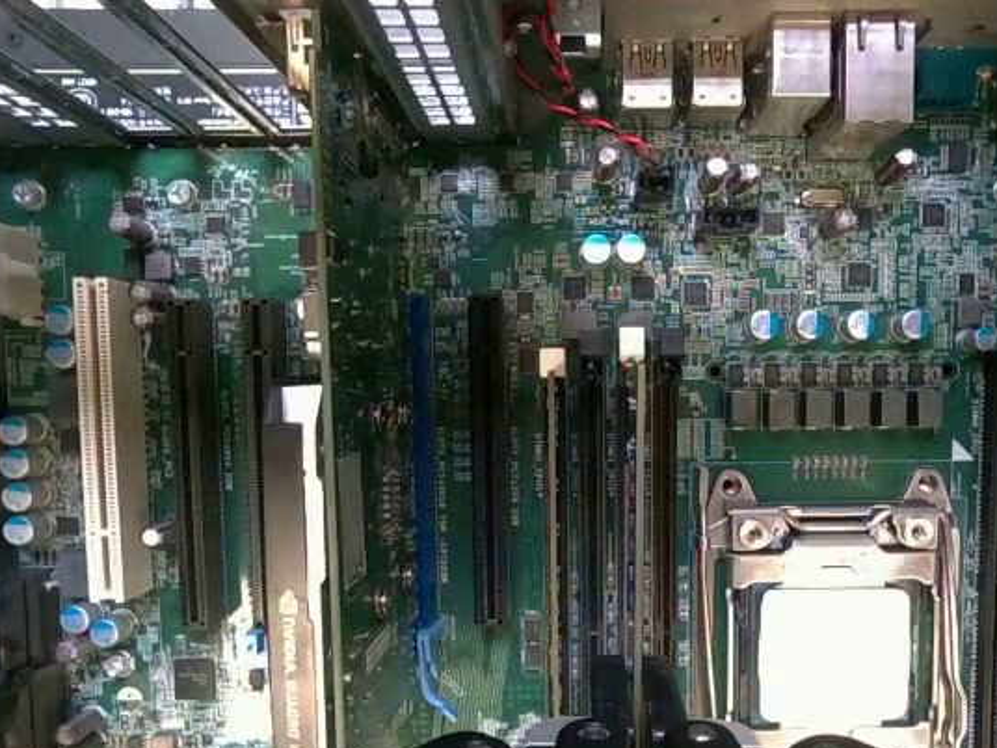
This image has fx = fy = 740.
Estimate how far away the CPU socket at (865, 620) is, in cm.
21.1
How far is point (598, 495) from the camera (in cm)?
20.3
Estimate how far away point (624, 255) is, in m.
0.20
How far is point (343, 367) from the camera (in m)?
0.14
